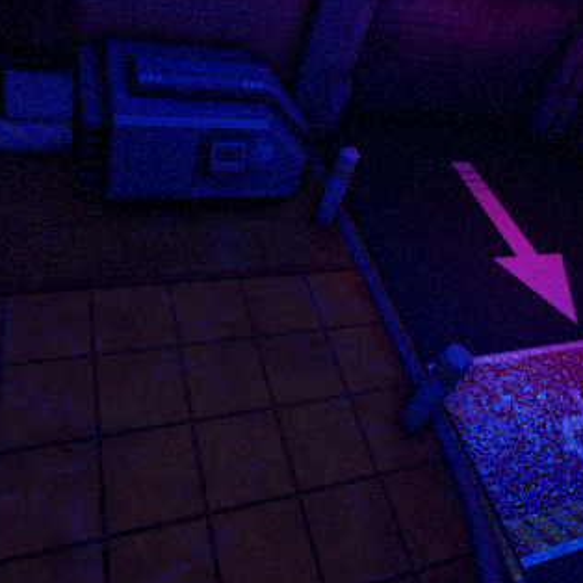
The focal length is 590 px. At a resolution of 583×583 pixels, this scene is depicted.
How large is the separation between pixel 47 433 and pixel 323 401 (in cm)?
221

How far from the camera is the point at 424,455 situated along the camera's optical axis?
5.41 m

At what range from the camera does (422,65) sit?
8439 mm

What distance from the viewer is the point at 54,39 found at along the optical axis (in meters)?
6.06

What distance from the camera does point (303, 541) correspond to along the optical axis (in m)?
4.75

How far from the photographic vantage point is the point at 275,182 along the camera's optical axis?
6393 mm

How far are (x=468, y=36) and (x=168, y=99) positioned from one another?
16.7 ft

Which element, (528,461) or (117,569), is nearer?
(117,569)

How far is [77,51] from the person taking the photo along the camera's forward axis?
623cm

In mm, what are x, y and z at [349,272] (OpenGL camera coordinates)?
(643, 269, -6524)

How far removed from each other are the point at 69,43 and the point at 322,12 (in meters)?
2.82

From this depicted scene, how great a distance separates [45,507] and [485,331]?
457 cm

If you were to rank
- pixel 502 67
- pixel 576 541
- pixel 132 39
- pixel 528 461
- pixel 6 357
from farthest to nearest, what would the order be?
pixel 502 67 → pixel 132 39 → pixel 528 461 → pixel 576 541 → pixel 6 357

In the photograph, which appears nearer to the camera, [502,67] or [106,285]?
[106,285]

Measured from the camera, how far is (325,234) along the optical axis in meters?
6.79

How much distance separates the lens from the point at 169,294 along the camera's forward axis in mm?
5761

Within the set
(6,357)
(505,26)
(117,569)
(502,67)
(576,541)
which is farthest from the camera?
(502,67)

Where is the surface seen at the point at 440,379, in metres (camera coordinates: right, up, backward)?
(1.19, -0.64, -4.89)

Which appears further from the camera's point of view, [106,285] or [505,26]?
[505,26]

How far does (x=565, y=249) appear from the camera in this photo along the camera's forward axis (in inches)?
318

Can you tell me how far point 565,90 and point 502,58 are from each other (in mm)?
1357

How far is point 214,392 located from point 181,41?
12.8 feet

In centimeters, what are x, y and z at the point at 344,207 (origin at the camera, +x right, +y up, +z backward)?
(68, 112, -747)
